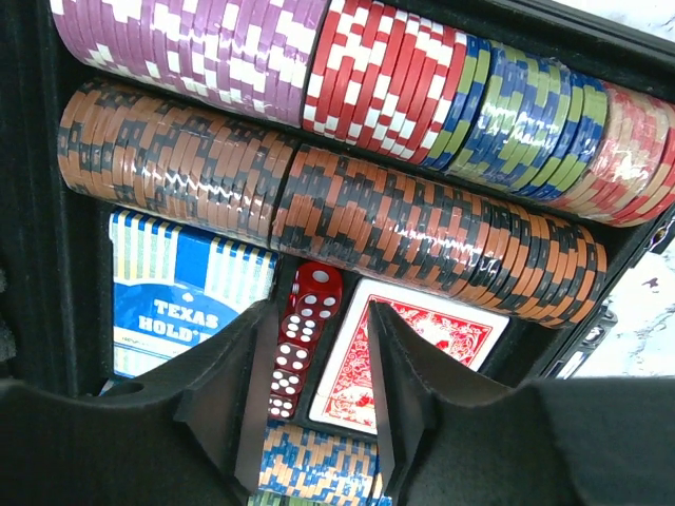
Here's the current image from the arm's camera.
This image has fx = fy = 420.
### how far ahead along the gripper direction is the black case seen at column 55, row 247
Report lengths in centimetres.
2.0

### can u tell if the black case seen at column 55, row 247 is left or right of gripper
left

